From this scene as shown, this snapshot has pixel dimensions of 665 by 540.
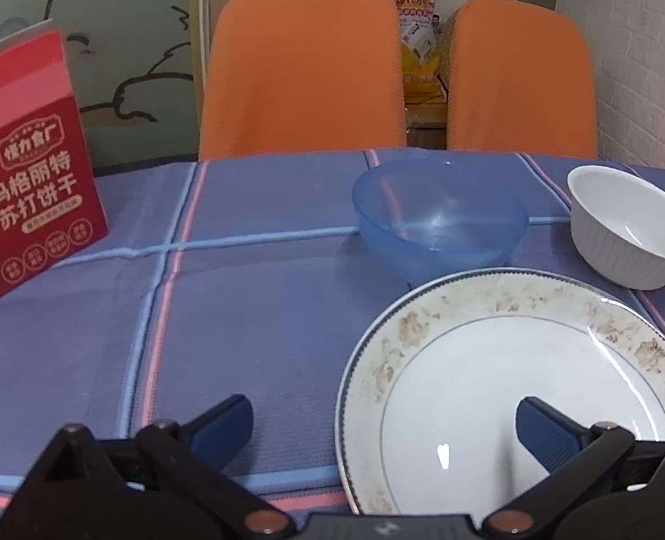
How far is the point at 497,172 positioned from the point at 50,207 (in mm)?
355

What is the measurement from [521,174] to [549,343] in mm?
208

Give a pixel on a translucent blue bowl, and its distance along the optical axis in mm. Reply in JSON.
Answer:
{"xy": [440, 217], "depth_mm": 275}

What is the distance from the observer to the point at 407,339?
179 mm

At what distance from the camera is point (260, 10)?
0.633 meters

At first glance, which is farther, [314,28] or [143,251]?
[314,28]

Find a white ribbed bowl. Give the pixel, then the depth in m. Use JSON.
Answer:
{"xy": [636, 226], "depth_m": 0.263}

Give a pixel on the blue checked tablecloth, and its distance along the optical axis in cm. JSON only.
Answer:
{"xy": [210, 318], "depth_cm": 21.5}

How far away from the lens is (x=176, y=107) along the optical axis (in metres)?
1.199

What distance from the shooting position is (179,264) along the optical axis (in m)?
0.248

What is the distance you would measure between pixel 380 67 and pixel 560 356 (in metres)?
0.630

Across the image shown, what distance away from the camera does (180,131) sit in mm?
1252

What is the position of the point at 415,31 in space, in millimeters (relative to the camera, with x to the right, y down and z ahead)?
(199, -646, 972)

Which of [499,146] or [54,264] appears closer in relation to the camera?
[54,264]

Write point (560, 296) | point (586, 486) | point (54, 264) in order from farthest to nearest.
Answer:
point (54, 264) > point (560, 296) > point (586, 486)

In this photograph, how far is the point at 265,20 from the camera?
25.19 inches

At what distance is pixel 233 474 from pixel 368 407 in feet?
0.206

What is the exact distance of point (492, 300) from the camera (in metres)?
0.197

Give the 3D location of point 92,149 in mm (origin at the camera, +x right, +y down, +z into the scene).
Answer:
(-836, -421, 1223)

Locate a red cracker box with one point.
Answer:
[3,195]

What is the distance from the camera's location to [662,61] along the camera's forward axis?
2.093 ft
